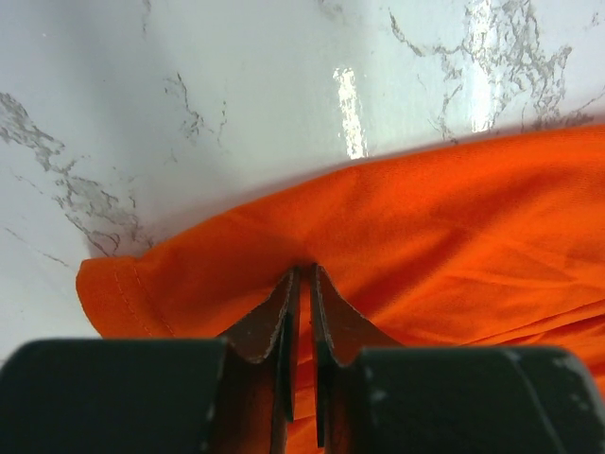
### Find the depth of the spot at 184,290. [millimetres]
139 millimetres.

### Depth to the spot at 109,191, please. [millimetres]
Around 119 millimetres.

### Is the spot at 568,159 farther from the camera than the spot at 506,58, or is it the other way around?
Probably the spot at 568,159.

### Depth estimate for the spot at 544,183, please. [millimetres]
The camera is 157 millimetres from the spot at 544,183.

